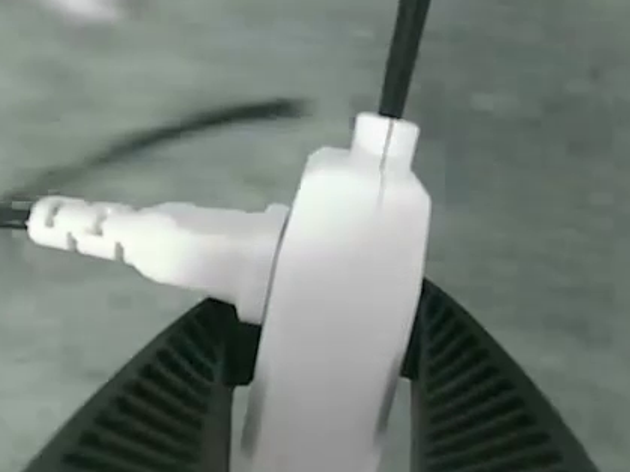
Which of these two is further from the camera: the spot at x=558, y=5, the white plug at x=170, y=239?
the spot at x=558, y=5
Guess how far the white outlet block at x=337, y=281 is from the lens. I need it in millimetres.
112 mm
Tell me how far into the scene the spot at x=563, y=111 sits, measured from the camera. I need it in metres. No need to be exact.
0.19 m
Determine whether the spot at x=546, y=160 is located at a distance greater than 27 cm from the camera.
nope
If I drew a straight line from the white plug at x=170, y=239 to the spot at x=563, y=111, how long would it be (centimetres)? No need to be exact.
13 cm
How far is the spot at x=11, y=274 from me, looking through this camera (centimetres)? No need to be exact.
20 cm
